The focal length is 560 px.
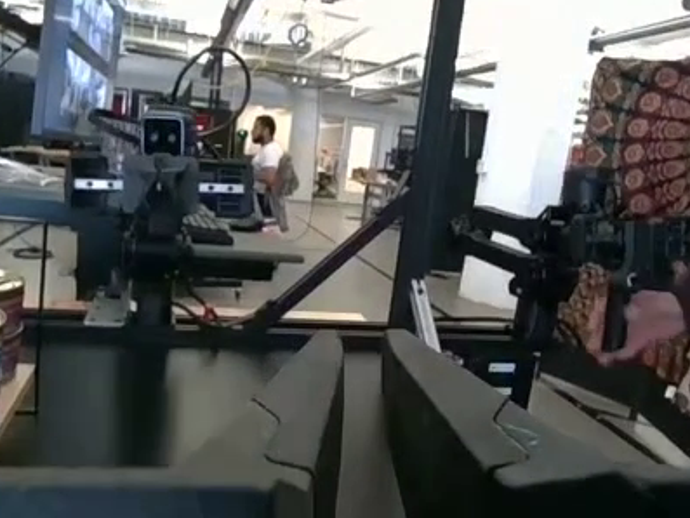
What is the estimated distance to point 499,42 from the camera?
15.269 feet

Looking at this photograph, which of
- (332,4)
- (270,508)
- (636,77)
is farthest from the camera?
(332,4)

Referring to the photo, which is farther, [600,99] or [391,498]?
[600,99]

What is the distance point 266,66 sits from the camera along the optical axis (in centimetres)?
523.5

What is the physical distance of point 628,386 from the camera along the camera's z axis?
3306mm

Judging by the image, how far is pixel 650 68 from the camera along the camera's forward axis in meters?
2.949

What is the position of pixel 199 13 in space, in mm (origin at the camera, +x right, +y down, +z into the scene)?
(-1275, -2138, 4787)

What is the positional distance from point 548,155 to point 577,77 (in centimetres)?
61.6

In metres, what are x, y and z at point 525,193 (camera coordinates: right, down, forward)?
(1.414, -0.515, 4.517)

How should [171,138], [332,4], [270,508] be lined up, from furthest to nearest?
[332,4] → [171,138] → [270,508]

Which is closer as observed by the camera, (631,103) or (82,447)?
(82,447)

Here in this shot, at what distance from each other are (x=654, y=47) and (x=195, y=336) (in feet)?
15.248

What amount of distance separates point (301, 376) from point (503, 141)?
4.858 metres

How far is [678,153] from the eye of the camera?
2.724m

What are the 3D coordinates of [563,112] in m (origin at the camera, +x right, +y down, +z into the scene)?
(1.662, -1.122, 4.375)

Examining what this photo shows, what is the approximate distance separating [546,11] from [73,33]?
4116 mm

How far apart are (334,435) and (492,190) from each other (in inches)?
190.72

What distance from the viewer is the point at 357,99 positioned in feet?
17.615

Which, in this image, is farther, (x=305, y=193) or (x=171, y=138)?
(x=305, y=193)

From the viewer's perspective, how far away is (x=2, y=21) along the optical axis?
1232 millimetres

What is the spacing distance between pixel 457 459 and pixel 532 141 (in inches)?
186.57

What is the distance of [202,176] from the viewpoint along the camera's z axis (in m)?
0.591

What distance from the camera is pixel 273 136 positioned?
513.1 cm
